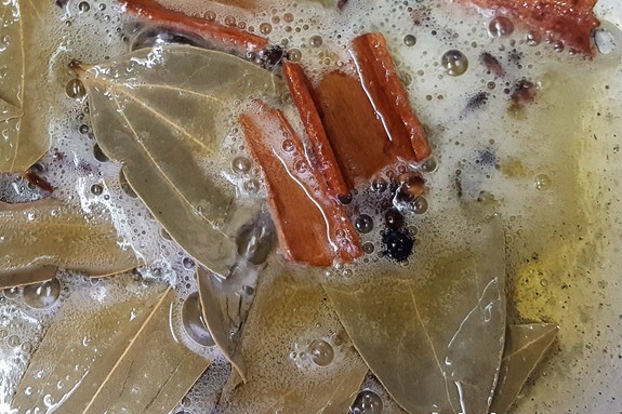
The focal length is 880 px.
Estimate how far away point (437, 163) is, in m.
0.206
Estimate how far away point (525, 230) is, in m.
0.206
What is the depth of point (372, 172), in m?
0.201
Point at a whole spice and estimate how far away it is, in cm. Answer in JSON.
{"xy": [299, 194], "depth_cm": 19.7}
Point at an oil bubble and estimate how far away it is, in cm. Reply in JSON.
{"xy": [195, 321], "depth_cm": 19.5}
